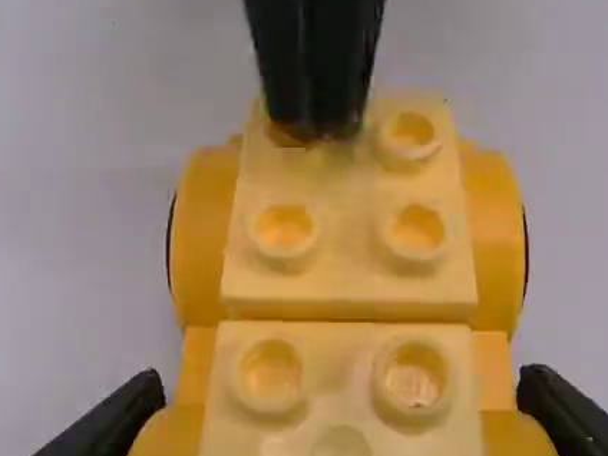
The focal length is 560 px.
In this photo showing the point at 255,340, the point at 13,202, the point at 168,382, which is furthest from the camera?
the point at 13,202

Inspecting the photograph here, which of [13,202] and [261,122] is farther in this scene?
[13,202]

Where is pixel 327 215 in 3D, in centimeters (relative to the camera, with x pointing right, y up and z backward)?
(0.3, 0.2, -7.2)

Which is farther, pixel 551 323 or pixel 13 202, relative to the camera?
pixel 13 202

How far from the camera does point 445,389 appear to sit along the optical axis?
0.063m

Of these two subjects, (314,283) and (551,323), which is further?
(551,323)

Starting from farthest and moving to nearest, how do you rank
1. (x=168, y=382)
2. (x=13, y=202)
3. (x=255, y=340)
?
(x=13, y=202), (x=168, y=382), (x=255, y=340)

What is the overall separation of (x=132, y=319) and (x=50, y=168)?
4.6 cm

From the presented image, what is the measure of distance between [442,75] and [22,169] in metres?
0.106

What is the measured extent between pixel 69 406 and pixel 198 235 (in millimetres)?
47

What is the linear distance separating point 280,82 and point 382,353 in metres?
0.034

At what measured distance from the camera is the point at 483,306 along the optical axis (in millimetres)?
83

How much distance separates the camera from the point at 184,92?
145mm

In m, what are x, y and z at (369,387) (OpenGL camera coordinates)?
(0.007, -0.018, -0.064)

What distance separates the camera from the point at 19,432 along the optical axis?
0.104 metres

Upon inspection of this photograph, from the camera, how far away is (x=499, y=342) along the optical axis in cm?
8.3

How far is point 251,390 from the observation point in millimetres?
66

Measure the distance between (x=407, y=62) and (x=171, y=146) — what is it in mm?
65

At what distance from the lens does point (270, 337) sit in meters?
0.066

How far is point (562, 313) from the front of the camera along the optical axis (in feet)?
0.358

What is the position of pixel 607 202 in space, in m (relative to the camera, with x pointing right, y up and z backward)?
(0.068, 0.006, -0.121)

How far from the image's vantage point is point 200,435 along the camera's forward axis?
0.072 metres

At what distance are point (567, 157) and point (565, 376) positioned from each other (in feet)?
0.174
